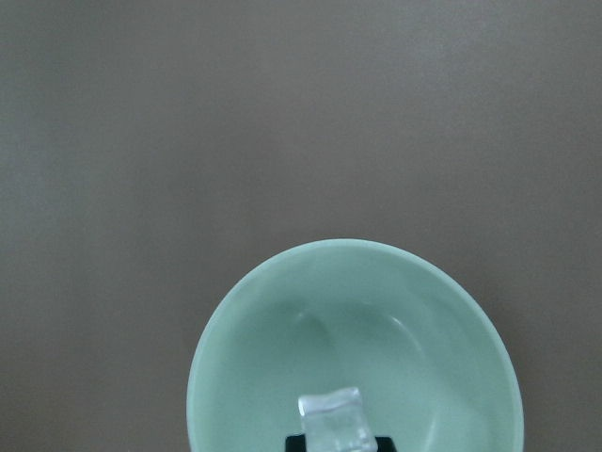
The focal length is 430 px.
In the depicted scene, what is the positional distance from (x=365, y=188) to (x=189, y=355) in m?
0.14

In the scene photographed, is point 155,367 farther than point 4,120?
No

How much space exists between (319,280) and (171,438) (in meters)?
0.13

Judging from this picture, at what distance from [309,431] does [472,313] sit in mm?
77

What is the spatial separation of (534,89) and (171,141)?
219 millimetres

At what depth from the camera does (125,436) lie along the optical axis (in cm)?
25.2

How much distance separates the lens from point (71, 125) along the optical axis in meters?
0.31

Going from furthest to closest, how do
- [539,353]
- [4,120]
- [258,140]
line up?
[4,120] → [258,140] → [539,353]

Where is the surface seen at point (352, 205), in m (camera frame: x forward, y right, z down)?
(0.248, 0.029, -0.011)

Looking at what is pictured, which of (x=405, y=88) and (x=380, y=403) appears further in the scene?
(x=405, y=88)

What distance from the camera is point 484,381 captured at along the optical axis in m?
0.18

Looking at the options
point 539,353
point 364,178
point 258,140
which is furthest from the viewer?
point 258,140

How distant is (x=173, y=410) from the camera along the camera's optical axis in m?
0.25

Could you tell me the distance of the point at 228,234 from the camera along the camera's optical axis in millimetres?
263

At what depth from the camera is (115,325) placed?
26.8 cm

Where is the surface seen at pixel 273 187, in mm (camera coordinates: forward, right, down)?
(262, -17, -22)

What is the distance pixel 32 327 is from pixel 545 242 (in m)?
0.31

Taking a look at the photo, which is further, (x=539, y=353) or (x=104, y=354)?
(x=104, y=354)

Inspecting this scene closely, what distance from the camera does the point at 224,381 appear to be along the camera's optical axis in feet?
0.67

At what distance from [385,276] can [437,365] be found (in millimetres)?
53

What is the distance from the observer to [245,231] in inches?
10.25

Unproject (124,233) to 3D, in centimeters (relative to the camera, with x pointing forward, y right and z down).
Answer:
(28.0, -11.4, 0.5)

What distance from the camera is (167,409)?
0.25m
